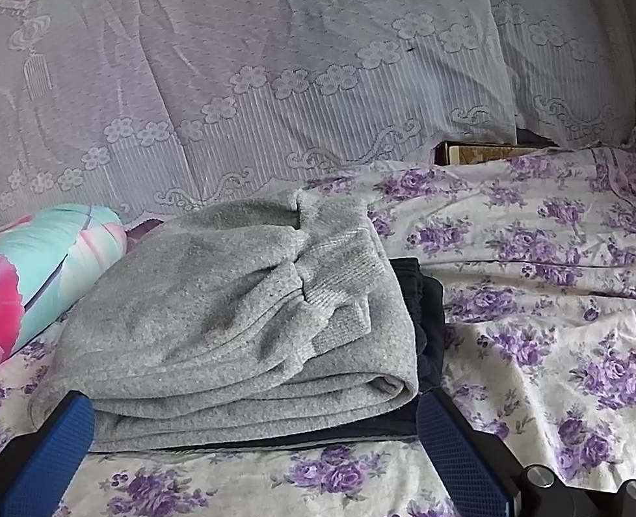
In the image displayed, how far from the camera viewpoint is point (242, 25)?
0.476 metres

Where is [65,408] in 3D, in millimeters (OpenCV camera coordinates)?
(-65, 39, 84)

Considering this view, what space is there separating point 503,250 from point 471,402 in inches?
6.99

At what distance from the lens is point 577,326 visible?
27.7 cm

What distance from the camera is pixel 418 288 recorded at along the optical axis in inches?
11.87

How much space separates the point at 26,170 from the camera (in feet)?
1.822

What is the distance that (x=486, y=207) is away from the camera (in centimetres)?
40.6

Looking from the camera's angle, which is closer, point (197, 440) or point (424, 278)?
point (197, 440)

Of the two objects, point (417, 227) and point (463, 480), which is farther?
point (417, 227)

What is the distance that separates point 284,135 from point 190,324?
347 mm

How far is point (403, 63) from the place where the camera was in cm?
44.7

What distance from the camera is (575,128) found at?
44.9cm

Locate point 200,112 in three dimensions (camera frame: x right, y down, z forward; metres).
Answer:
(-0.160, -0.209, 0.523)

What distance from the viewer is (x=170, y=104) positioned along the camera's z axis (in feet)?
1.730

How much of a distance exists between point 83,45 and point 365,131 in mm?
460

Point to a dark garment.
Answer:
[424,313]

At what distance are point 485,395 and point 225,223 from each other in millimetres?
221

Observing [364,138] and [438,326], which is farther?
[364,138]
